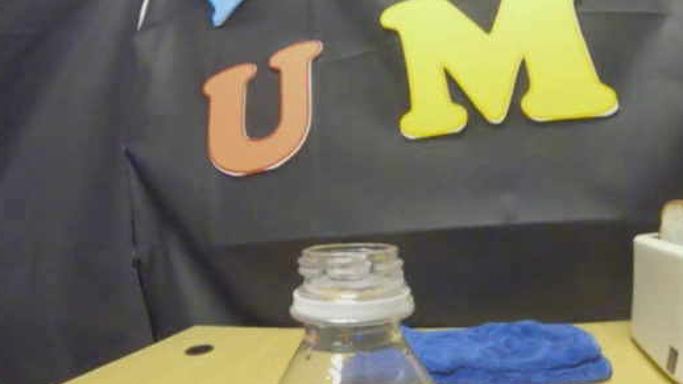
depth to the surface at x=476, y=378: 0.427 m.
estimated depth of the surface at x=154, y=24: 1.229 m.
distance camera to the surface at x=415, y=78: 0.712 m.
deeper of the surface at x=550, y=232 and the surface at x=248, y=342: The surface at x=248, y=342.
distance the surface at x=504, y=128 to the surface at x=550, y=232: 0.196 m.
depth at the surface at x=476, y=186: 0.639 m.
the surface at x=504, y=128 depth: 0.624 m.
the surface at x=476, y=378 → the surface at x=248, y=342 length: 0.444 m.
